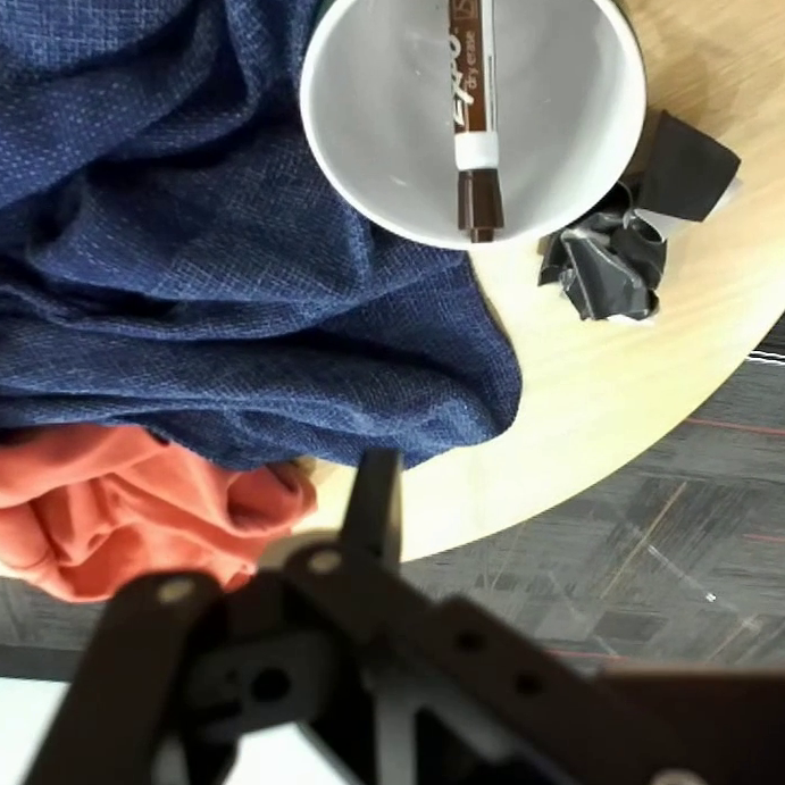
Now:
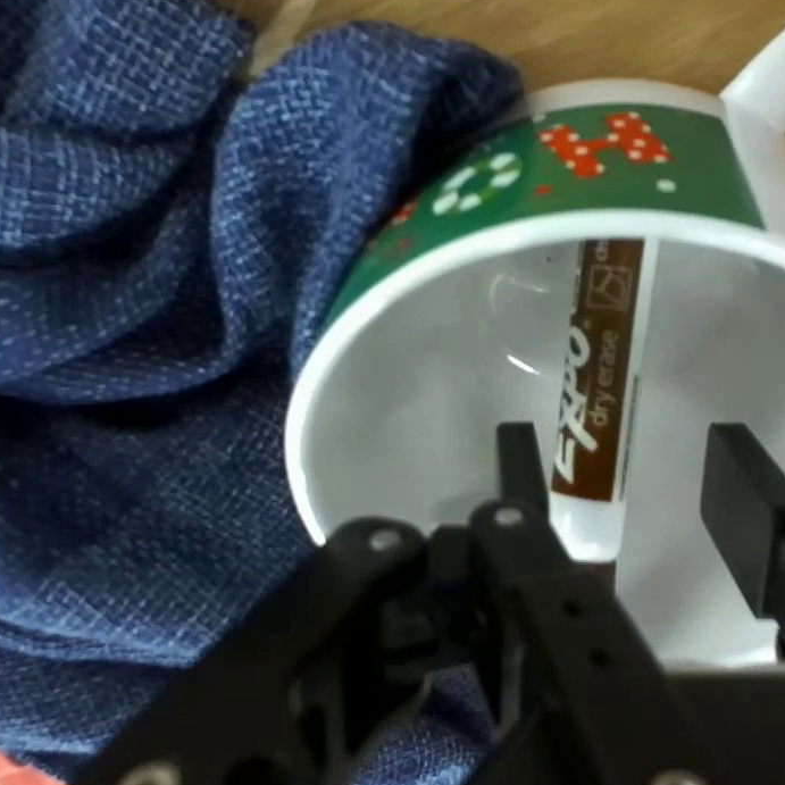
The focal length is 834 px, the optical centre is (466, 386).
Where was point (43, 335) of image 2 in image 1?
[144, 102]
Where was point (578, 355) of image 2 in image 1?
[455, 50]
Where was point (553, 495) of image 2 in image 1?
[457, 136]
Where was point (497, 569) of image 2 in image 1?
on the gripper
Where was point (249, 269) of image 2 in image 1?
[256, 41]
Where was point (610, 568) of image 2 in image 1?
[494, 171]
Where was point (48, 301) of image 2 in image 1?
[142, 80]
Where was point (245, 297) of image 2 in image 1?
[256, 60]
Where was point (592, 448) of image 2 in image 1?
[471, 102]
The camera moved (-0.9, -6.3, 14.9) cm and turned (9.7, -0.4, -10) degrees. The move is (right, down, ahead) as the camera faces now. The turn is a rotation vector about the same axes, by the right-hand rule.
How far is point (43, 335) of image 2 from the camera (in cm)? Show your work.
Same point in image 1: (144, 102)
Lens distortion: small
With the camera's turn undone = (144, 102) rotated by (-9.7, 0.4, 10) degrees = (205, 204)
Shift in x = 205 − 43 = 162 px
Pixels from centre = 205 − 466 = -261 px
Depth = (focal length × move right − pixels from centre × move ahead) / shift = (834 × (-0.9) − (-261) × 14.9) / 162 = (-750.6 − (-3888.9)) / 162 = 3138.3 / 162 = 19.4 cm
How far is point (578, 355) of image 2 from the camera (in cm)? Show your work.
Same point in image 1: (455, 50)
Lens distortion: small
With the camera's turn undone = (455, 50) rotated by (-9.7, 0.4, 10) degrees = (505, 208)
Shift in y = 208 − 355 = -147 px
Pixels from centre = 208 − 386 = -178 px
Depth = (focal length × move down − pixels from centre × move ahead) / shift = (834 × (-6.3) − (-178) × 14.9) / (-147) = (-5254.2 − (-2652.2)) / (-147) = -2602 / (-147) = 17.7 cm
